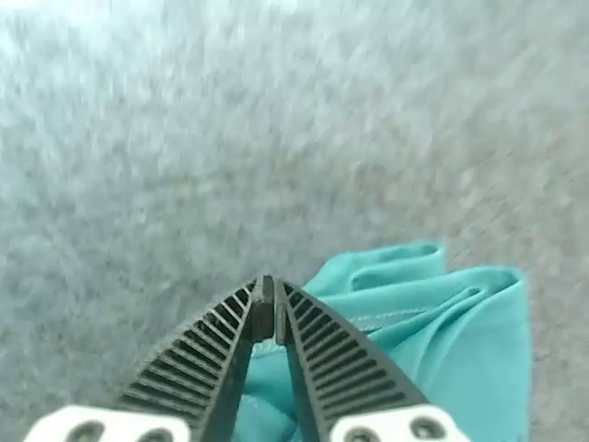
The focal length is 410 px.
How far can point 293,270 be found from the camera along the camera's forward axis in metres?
0.172

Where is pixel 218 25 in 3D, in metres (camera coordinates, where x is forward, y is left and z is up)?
(0.166, 0.034, 0.078)

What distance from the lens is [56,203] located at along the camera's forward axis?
0.152 metres

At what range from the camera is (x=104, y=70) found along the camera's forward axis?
156 millimetres

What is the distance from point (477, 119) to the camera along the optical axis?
0.193 metres

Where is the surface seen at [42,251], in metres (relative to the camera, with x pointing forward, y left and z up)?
(0.150, 0.094, -0.011)

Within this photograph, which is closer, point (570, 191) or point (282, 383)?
point (282, 383)

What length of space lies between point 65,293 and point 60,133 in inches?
2.29

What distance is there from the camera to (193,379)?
0.087 metres

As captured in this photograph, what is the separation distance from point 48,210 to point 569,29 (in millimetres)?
249

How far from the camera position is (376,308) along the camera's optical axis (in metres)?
0.146

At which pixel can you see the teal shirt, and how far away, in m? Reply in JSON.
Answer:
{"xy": [441, 349], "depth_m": 0.144}

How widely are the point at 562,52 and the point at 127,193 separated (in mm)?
213

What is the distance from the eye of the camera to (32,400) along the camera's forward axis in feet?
0.487

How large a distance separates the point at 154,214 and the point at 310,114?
7.5cm

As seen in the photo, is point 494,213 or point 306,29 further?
point 494,213

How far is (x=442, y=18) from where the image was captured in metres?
0.189

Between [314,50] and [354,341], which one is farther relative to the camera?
[314,50]
